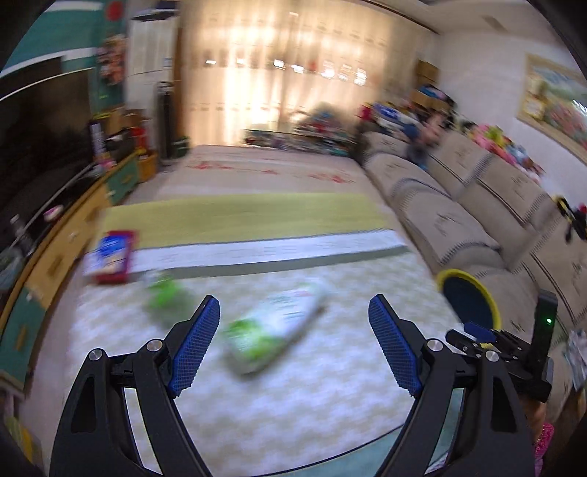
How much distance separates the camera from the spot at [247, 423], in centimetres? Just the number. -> 17.4
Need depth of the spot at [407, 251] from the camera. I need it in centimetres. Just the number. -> 42.1
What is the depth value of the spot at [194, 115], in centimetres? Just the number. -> 222.6
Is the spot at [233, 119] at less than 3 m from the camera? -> Yes
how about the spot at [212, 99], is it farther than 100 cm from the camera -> Yes
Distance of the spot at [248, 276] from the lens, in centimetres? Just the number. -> 32.3
